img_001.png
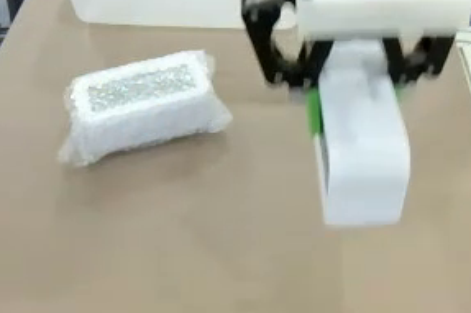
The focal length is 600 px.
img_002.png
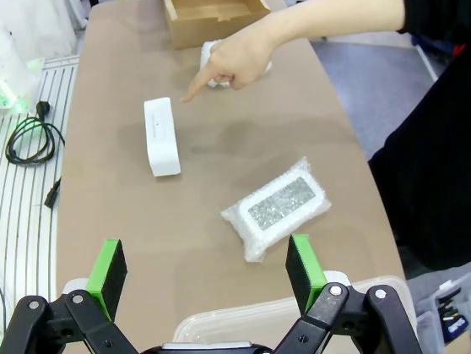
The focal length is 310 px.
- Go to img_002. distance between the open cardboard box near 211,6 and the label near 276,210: 0.640 m
